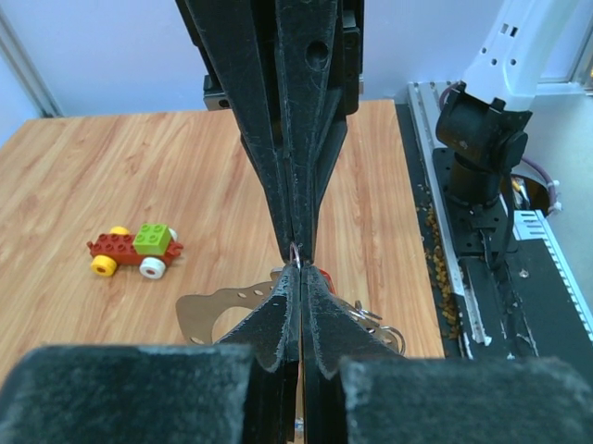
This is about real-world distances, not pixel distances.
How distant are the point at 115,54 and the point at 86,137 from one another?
0.168m

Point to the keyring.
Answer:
(367, 315)

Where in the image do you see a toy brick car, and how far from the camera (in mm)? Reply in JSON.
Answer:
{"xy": [135, 250], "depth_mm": 468}

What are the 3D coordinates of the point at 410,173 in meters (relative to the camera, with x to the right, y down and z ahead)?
(0.168, -0.072, 0.591)

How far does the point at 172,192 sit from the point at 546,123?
0.584 metres

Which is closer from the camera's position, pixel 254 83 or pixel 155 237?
pixel 254 83

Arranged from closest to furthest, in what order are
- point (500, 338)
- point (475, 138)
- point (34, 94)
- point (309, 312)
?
point (309, 312) < point (500, 338) < point (475, 138) < point (34, 94)

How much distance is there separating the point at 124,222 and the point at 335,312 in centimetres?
52.2

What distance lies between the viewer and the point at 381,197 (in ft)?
1.773

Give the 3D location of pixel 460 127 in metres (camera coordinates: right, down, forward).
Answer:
(0.176, -0.102, 0.426)

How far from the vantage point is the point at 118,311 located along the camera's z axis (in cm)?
45.5

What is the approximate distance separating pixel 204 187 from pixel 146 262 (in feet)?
0.536

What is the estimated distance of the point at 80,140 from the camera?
0.716 meters

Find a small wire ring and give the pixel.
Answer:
[295,252]

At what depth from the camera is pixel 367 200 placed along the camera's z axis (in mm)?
539

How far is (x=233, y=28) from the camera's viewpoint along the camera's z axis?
133 mm

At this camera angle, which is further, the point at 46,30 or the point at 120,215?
the point at 46,30

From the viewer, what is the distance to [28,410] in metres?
0.031

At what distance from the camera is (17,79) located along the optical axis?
76.8 centimetres

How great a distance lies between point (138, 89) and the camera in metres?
0.797
